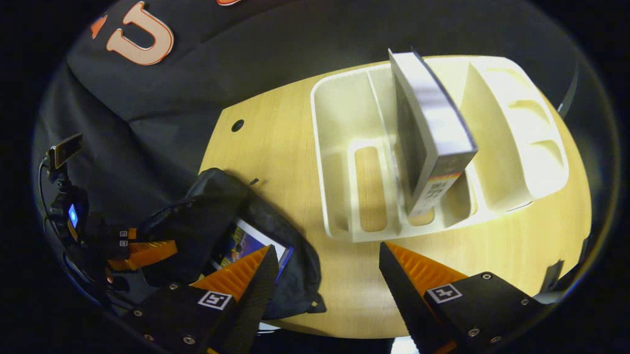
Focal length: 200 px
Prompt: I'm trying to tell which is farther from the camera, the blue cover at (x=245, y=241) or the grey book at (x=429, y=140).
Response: The blue cover.

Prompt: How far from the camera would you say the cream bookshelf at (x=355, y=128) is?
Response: Approx. 35.3 cm.

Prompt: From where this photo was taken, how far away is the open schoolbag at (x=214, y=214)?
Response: Approx. 29.1 cm.

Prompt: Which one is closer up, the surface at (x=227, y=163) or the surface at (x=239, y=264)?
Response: The surface at (x=239, y=264).

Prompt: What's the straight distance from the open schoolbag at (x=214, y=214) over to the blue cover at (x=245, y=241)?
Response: Approx. 11.1 cm.

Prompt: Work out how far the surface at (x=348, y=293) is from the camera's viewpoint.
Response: Approx. 28.4 cm.

